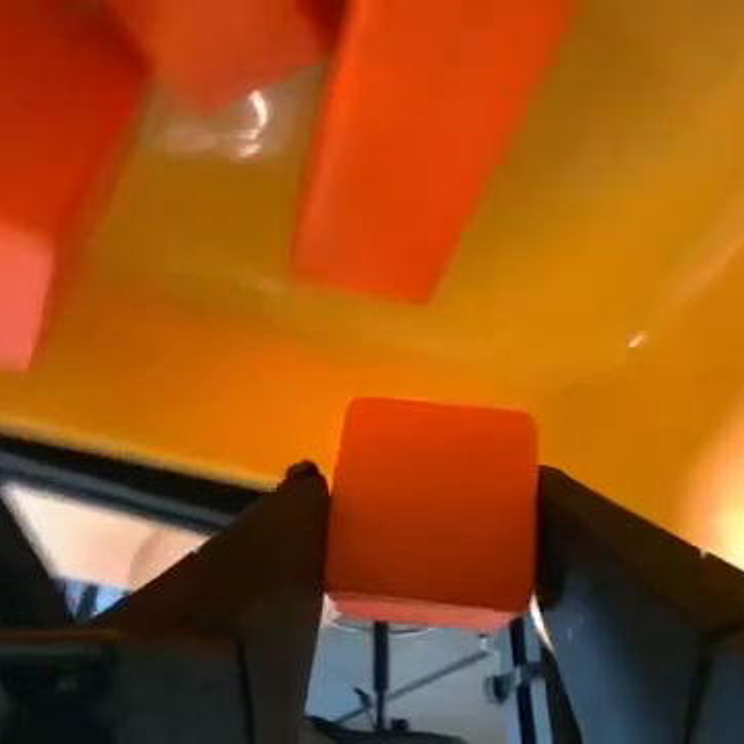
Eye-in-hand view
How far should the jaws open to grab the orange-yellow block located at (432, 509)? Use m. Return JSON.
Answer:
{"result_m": 0.028}
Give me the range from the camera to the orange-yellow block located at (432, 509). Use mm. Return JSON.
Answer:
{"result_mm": 92}
